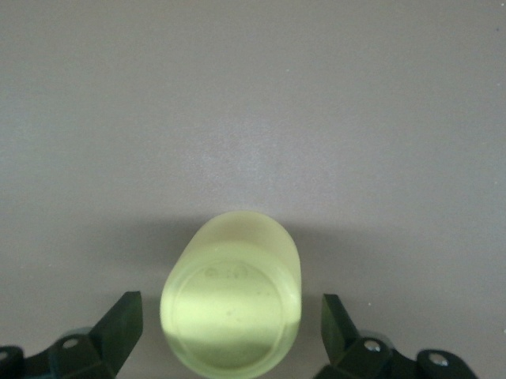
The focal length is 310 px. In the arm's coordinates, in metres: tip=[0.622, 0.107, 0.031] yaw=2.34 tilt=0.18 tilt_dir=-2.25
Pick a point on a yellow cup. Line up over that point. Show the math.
Yellow cup: pixel (231, 303)
Going straight down, the gripper lands at: (234, 301)
Error right in the image ≈ 0.003 m
Error up in the image ≈ 0.013 m
Image right, in the arm's axes = (cos(yaw), sin(yaw)) = (cos(2.34), sin(2.34)) = (-0.696, 0.718)
Image up, in the arm's axes = (-sin(yaw), cos(yaw)) = (-0.718, -0.696)
Move = error right × image right + error up × image up = 0.003 × (-0.696, 0.718) + 0.013 × (-0.718, -0.696) = (-0.011, -0.007) m
Goal = tip + move = (0.622, 0.107) + (-0.011, -0.007) = (0.611, 0.100) m
Distance to move = √((-0.011)² + (-0.007)²) = 0.013 m
Lined up to begin with (within 0.02 m)? 0.013 < 0.02, so yes
